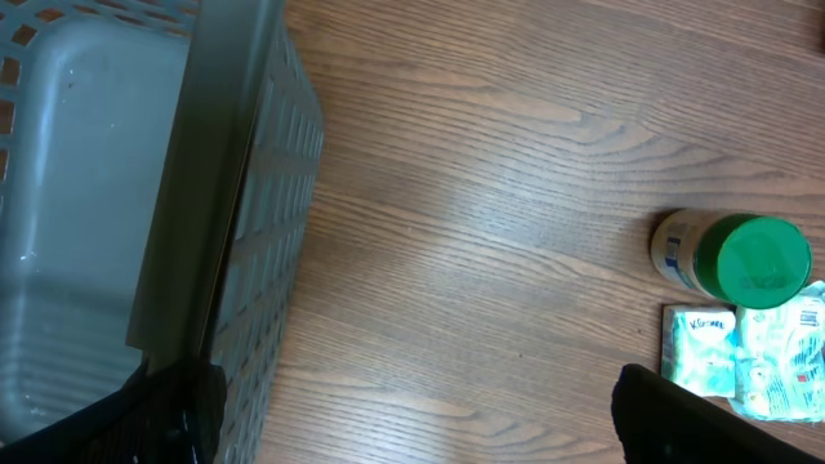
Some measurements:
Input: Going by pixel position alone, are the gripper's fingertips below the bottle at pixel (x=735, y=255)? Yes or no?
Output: Yes.
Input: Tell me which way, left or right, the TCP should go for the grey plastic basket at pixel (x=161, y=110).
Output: Looks like left.
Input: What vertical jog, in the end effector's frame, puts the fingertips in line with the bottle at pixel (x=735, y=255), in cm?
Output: Go 6.8 centimetres down.
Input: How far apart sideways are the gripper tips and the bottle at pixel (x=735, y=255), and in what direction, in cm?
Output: Probably 22.2 centimetres right.
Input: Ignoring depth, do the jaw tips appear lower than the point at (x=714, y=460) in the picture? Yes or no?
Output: No.
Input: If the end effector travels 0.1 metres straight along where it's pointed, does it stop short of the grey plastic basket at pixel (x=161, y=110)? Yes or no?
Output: Yes.
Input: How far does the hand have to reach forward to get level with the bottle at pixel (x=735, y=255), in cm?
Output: Still 17.9 centimetres.
